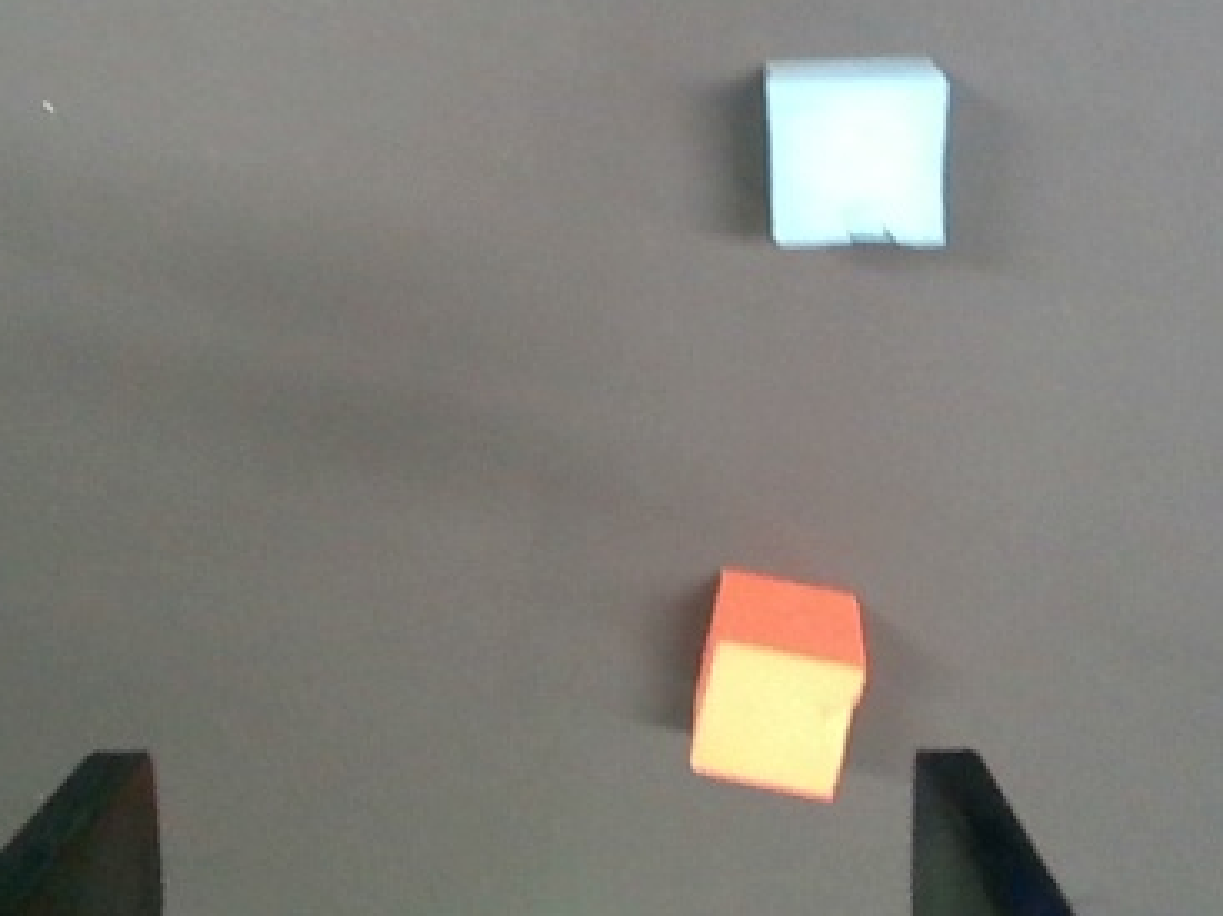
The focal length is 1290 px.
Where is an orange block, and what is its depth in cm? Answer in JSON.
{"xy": [781, 677], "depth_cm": 51.1}
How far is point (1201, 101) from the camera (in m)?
0.486
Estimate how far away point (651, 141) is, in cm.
51.5
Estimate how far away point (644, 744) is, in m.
0.597
